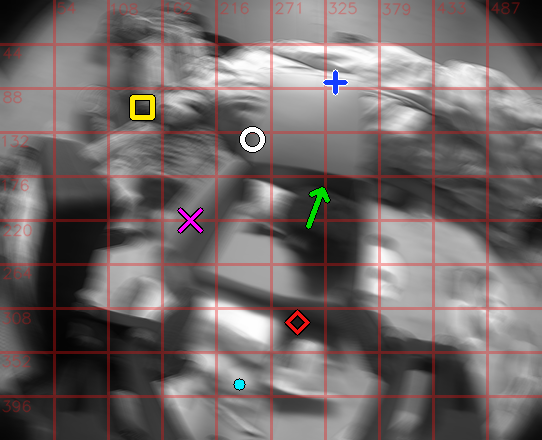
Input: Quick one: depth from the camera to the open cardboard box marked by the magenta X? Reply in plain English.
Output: The camera is separated from the open cardboard box marked by the magenta X by 0.281 meters.
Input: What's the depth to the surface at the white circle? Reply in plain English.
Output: From the lens, the surface at the white circle is about 0.384 meters away.
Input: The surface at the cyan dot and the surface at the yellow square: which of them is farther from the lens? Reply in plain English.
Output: Given the surface at the cyan dot and the surface at the yellow square, the farther one from the lens is the surface at the yellow square.
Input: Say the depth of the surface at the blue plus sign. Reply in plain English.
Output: The z-distance from the camera to the surface at the blue plus sign is 0.334 meters.
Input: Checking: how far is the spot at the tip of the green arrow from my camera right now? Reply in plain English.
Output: Seen from the camera, the spot at the tip of the green arrow lies at a depth of 0.375 meters.
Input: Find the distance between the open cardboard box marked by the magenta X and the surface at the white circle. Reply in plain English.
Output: The distance of the open cardboard box marked by the magenta X from the surface at the white circle is about 0.212 meters.
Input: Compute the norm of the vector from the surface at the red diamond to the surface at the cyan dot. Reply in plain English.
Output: The surface at the cyan dot lies at a distance from the surface at the red diamond of about 0.123 meters.
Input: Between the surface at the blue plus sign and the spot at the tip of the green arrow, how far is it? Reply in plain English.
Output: A straight line from the spot at the tip of the green arrow to the surface at the blue plus sign would be 0.240 meters long.
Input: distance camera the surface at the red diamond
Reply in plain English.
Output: From the viewpoint of this photo, the surface at the red diamond is 0.278 meters away.
